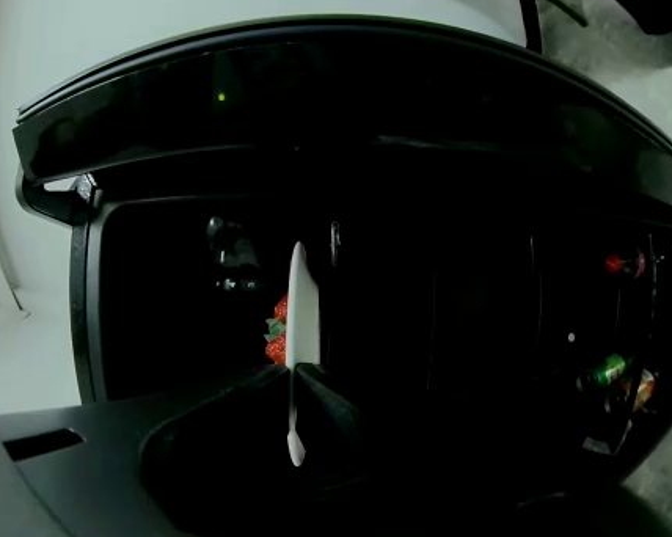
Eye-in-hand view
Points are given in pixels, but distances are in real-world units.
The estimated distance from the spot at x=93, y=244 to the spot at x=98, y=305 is 1.6 inches.
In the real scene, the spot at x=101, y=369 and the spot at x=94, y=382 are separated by 0.4 inches, point to point.
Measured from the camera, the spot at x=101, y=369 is 4.3 inches away.
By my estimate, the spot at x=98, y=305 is 4.3 inches from the camera.
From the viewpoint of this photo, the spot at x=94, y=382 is 4.1 inches away.
